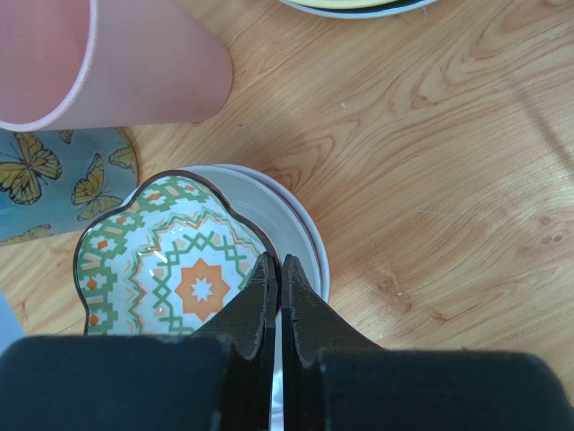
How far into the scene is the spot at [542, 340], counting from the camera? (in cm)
21.5 cm.
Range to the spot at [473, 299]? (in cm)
22.5 cm.
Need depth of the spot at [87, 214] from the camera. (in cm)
25.5 cm.
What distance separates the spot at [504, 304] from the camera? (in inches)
8.6 in.
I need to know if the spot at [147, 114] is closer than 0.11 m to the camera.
No.
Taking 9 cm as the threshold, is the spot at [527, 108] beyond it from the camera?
Yes.
